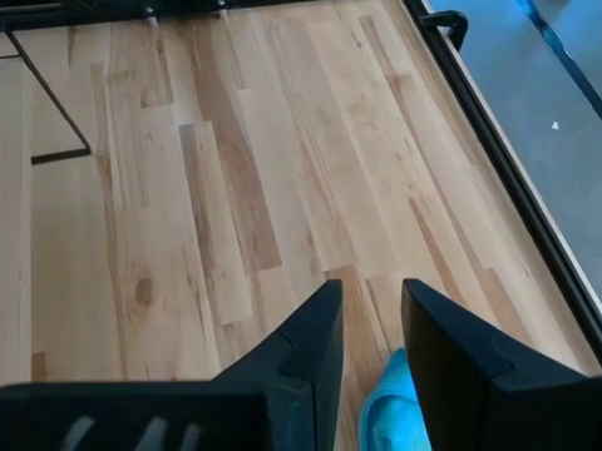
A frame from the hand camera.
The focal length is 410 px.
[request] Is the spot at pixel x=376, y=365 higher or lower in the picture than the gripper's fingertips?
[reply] Lower
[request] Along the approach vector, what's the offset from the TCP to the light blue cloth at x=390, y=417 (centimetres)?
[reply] 19.5 centimetres
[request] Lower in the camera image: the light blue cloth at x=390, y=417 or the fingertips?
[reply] The light blue cloth at x=390, y=417
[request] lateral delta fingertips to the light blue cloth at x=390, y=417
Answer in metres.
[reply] Right 0.037 metres
